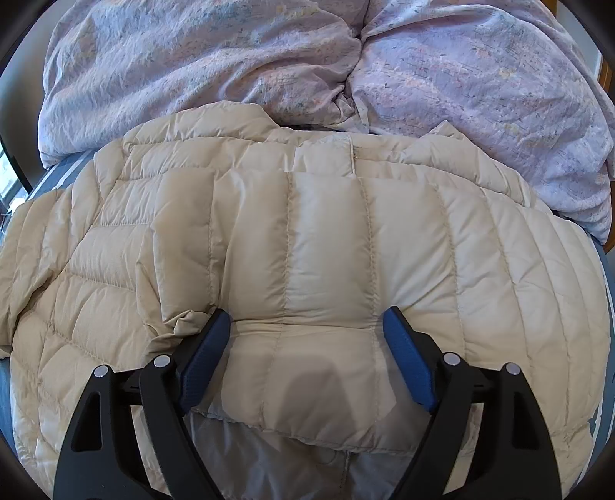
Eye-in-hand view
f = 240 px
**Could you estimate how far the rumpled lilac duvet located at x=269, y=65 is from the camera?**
Maybe 17.9 cm.

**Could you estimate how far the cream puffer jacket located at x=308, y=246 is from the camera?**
Maybe 12.1 cm.

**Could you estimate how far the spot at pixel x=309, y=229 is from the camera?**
Maybe 12.7 cm.

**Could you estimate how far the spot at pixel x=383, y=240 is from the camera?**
Maybe 12.5 cm.

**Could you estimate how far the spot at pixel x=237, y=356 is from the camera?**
Maybe 8.9 cm.

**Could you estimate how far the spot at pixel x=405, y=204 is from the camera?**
Maybe 13.9 cm.

